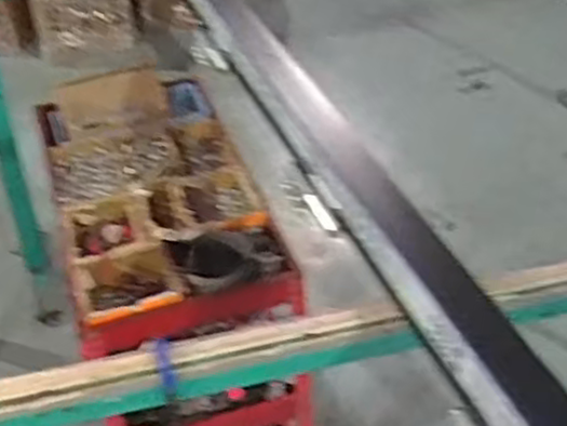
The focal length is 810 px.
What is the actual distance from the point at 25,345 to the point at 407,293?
1.420 m

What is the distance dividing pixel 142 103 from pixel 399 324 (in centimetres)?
96.1

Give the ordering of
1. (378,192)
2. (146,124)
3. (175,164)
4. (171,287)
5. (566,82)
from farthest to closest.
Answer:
(566,82) > (146,124) > (175,164) > (171,287) > (378,192)

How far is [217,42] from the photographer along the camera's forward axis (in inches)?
56.40

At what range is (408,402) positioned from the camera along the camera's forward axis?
172.9 cm

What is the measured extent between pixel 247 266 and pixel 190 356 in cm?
39.8

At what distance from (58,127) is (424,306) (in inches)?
39.66

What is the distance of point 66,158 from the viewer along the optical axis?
1551mm

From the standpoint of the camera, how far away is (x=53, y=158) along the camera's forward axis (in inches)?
60.92

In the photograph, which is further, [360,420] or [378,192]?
[360,420]

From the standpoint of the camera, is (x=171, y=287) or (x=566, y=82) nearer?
(x=171, y=287)

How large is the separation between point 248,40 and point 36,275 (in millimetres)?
1113

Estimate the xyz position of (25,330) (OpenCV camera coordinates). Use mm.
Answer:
(-672, 305, 2071)

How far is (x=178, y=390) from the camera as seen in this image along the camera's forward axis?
86.4cm

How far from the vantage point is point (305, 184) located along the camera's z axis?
1147mm

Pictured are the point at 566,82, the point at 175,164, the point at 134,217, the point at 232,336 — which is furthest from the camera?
the point at 566,82

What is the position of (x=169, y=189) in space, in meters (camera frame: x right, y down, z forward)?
(-0.205, -0.042, 1.435)

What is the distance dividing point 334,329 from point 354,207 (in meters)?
0.162

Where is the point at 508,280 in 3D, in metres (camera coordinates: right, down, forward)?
(0.259, 0.078, 0.944)

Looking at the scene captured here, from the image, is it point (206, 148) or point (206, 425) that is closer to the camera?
point (206, 425)

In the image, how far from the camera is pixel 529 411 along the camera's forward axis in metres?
0.714

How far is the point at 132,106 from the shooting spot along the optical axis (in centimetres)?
169.5

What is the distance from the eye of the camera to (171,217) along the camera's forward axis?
138.0cm
